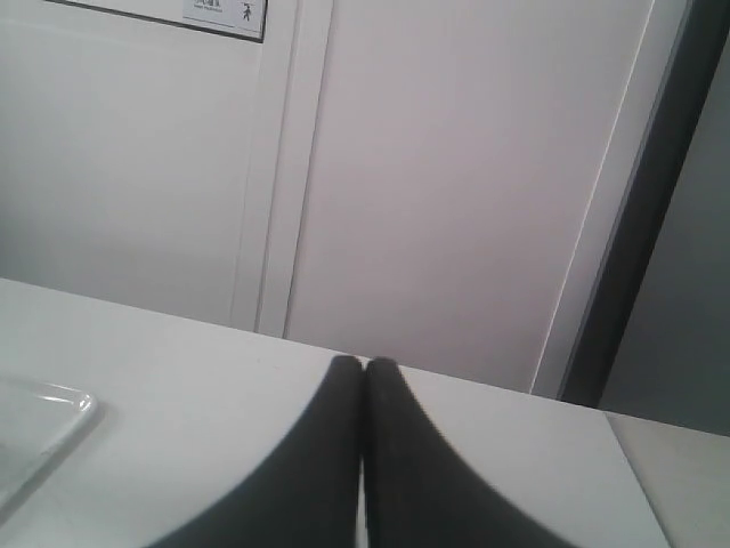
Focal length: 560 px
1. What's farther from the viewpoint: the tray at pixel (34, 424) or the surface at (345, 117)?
The surface at (345, 117).
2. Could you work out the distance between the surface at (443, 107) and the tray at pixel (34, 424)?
831mm.
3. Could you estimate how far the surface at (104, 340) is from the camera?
680mm.
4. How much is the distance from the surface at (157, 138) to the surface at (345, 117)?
395mm.
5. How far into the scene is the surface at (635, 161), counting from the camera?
1033mm.
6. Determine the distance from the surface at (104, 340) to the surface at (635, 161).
922mm.
